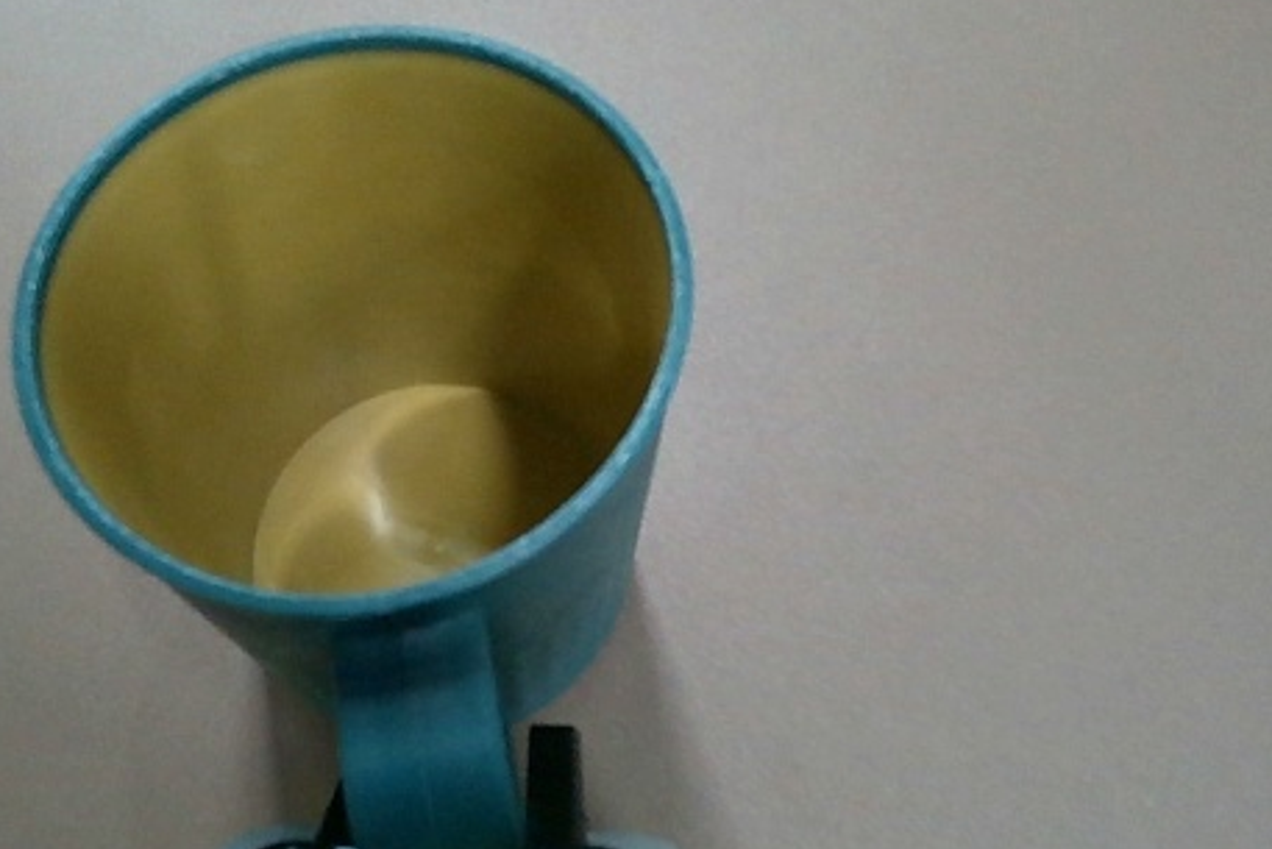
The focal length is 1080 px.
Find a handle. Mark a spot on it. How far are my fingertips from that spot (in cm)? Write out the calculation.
Where the fingertips would meet: at (467, 828), depth ~ 16.4 cm
Handle: at (430, 778), depth ~ 11.6 cm
Ahead = object depth - fingertip depth = 11.6 - 16.4 = -4.8 cm
Right of the fingertips ~ -0.1 cm
Down from the fingertips ~ -2.4 cm
Distance = sqrt(ahead**2 + right**2 + down**2) = sqrt((-4.8)**2 + (-0.1)**2 + (-2.4)**2) = 5.4 cm
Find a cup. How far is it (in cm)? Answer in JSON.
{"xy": [349, 324], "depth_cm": 19.9}
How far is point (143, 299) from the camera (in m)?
0.156
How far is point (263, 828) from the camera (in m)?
0.200
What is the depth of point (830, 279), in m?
0.241
